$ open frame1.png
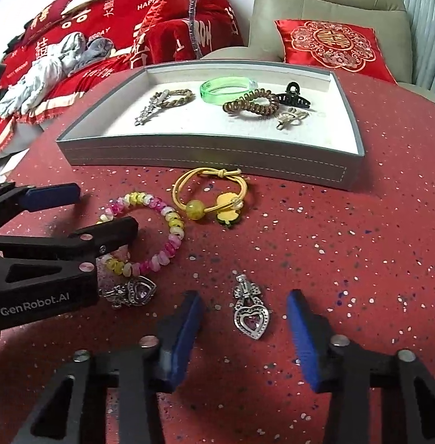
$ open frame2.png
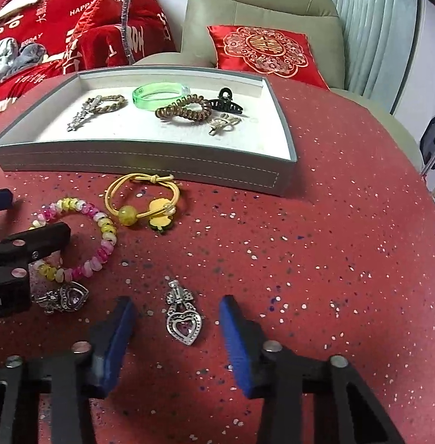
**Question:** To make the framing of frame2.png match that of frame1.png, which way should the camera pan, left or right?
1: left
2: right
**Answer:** 1

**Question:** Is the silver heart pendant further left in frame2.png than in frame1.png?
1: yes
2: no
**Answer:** 1

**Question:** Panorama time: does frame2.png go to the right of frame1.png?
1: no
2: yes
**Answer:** 2

